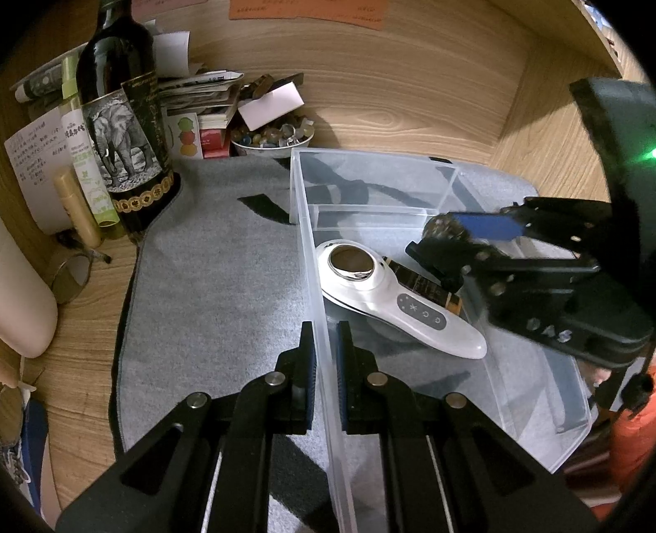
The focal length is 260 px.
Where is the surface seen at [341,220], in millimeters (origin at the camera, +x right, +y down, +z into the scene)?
(13, -43, 239)

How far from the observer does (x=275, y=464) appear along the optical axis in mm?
113

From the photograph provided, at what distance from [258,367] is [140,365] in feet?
0.296

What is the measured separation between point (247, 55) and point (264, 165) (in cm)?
17.0

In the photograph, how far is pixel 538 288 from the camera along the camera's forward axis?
0.077 meters

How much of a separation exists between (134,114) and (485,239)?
0.265m

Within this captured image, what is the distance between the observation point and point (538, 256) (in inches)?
10.50

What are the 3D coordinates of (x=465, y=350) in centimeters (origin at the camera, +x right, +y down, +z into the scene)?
(9.8, 6.0, 15.6)

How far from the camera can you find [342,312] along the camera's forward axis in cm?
18.5

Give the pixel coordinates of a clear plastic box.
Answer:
(370,156)

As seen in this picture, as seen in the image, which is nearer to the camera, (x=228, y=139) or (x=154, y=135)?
(x=154, y=135)

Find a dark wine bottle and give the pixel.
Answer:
(120, 117)

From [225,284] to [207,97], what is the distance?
179mm

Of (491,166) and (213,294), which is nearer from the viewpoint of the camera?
(213,294)

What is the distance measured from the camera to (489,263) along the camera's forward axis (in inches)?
3.89

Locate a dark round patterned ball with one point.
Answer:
(443,227)

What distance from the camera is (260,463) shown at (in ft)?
0.145

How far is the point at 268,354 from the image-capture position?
15.9 cm

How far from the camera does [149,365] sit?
0.136 meters

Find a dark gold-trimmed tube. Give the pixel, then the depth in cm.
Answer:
(422,283), 19.2 cm

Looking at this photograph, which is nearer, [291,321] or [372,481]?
[372,481]
